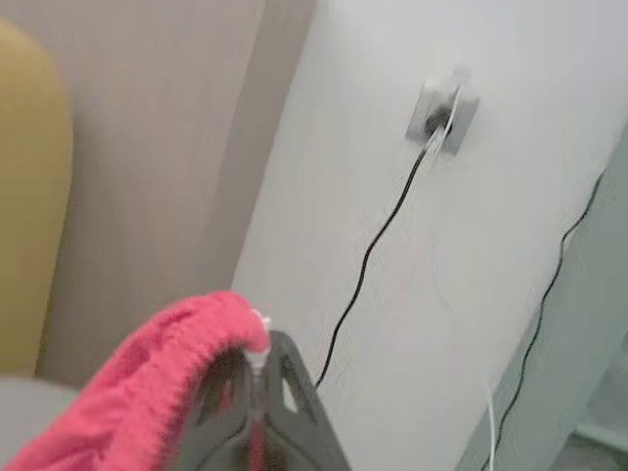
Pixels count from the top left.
pixel of the socket - (439, 112)
